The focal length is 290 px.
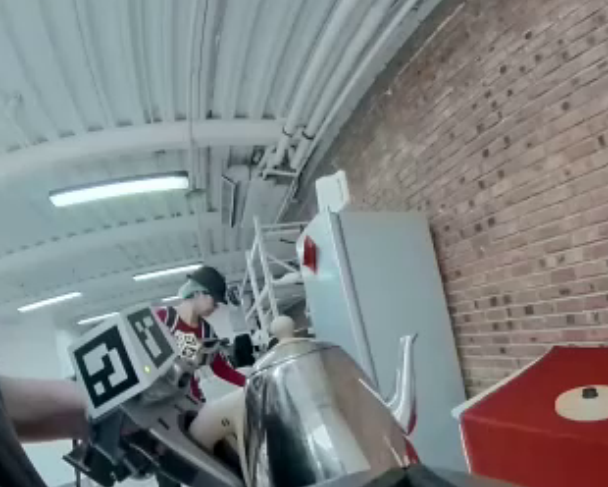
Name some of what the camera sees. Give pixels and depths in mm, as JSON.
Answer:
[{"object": "kettle", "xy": [308, 405], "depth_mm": 201}]

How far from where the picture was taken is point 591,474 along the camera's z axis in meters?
0.241

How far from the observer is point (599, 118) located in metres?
0.663

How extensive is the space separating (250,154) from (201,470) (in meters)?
3.378

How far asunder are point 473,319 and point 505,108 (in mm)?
974

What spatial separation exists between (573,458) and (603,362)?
448 millimetres

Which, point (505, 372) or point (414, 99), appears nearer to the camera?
point (505, 372)

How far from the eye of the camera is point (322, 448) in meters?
0.178

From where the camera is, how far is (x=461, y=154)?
1286mm

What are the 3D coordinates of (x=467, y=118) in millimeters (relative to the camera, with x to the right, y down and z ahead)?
(704, -618, 1239)

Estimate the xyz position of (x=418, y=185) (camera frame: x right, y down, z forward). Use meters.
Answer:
(0.621, -0.348, 1.614)

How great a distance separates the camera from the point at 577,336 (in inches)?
28.42

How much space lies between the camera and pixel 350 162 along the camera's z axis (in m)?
2.416

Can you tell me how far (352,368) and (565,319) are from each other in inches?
41.73

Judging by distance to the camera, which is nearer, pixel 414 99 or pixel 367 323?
pixel 367 323

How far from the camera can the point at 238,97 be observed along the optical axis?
261.9 centimetres

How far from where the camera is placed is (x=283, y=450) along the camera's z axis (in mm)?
189
